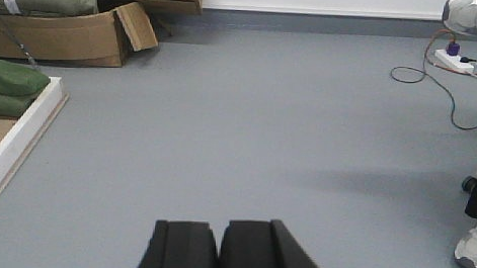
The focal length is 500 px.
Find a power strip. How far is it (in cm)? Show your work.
Pixel: (452, 62)
Edges: (435, 54), (473, 70)
Size in the image = sqrt((473 - 435)^2 + (70 - 54)^2) = 41 px
Real size ≈ 19.2 cm
Depth = focal length * real size / size in the image = 500 * 19.2 / 41 = 234.1 cm
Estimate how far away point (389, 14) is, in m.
2.648
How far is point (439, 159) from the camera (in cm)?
175.3
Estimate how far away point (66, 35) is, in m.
2.223
